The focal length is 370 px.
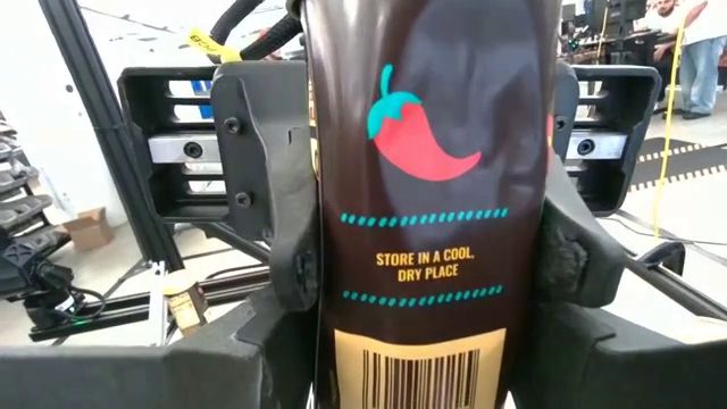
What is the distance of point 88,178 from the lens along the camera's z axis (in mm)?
3310

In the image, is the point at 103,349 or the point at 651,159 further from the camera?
the point at 651,159

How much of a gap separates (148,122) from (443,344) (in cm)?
12.7

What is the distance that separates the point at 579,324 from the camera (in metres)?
0.065

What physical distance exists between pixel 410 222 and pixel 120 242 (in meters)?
3.954

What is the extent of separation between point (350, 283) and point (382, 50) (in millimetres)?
41

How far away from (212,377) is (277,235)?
2.6cm

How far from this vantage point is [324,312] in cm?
7.6

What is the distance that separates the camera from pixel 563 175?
8.3cm

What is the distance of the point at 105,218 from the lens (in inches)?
132.41

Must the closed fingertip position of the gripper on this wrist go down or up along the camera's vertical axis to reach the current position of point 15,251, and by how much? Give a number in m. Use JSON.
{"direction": "down", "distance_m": 0.055}

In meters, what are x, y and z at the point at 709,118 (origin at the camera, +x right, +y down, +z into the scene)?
(3.404, -0.874, 3.620)

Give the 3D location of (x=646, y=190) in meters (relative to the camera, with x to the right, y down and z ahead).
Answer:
(1.942, -0.113, 2.526)

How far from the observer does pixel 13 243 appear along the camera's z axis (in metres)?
0.606

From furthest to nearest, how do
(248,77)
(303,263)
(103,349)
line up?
1. (248,77)
2. (303,263)
3. (103,349)

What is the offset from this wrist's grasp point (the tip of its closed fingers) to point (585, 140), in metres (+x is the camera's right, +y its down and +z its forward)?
(0.076, -0.045, 0.036)

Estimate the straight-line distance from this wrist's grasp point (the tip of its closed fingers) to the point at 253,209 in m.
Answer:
0.061

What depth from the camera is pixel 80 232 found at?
10.373ft

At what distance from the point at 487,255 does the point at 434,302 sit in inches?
0.53

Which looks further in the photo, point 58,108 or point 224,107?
point 58,108

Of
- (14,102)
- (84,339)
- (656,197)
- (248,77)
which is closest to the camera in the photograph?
(248,77)

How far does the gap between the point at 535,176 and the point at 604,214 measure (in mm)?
112

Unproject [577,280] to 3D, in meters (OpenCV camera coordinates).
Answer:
(0.039, 0.014, 0.068)

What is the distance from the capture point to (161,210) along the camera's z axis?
143 mm

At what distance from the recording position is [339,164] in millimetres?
65

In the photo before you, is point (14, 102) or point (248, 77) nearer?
point (248, 77)

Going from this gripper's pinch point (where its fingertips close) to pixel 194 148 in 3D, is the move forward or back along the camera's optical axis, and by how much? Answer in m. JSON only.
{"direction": "forward", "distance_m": 0.029}
